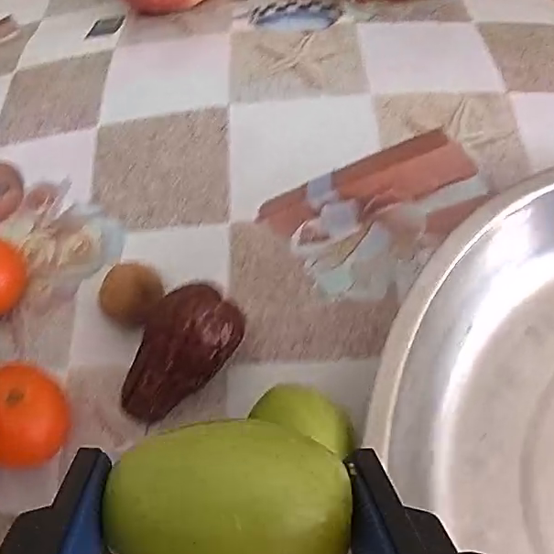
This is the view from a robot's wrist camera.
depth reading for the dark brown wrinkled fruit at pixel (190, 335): 19 centimetres.
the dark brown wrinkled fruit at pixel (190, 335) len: 5 centimetres.
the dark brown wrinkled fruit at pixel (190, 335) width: 3 centimetres.
